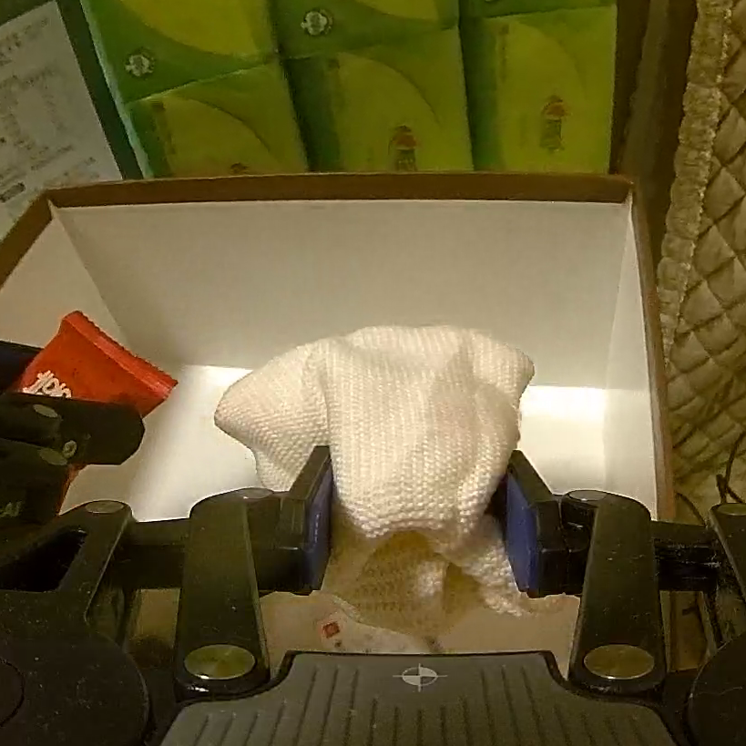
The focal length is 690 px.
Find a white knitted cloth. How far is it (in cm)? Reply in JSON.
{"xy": [417, 410], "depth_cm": 13.5}
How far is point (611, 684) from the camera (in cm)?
5.5
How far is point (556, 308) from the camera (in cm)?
27.3
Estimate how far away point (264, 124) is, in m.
0.312
